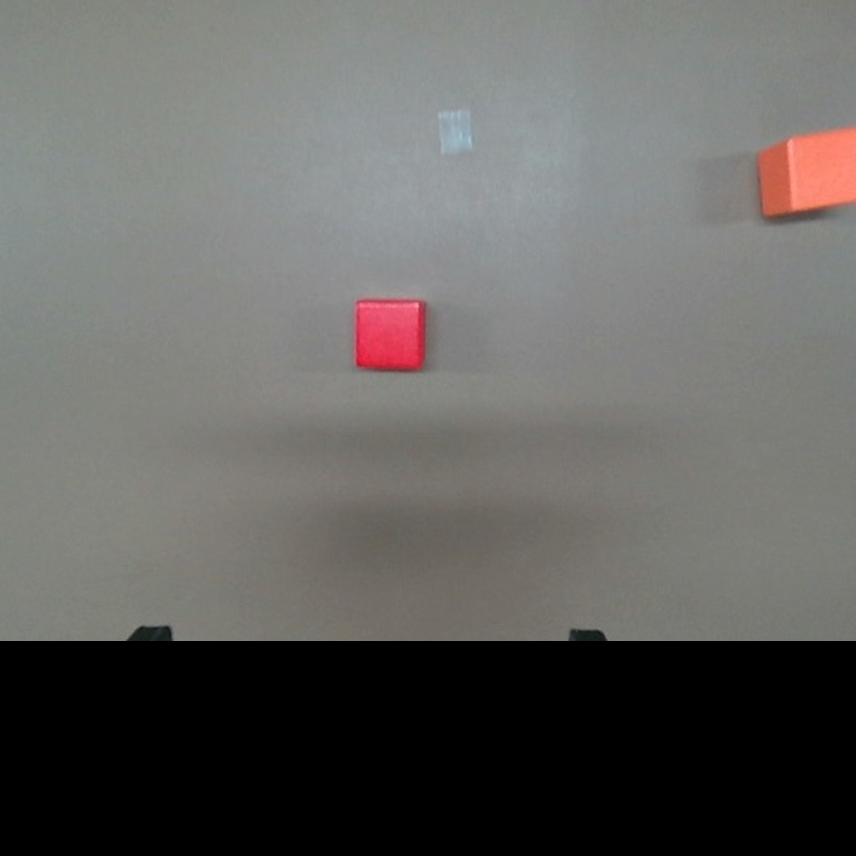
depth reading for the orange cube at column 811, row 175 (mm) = 463
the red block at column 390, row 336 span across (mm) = 52
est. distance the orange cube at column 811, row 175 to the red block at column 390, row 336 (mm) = 317
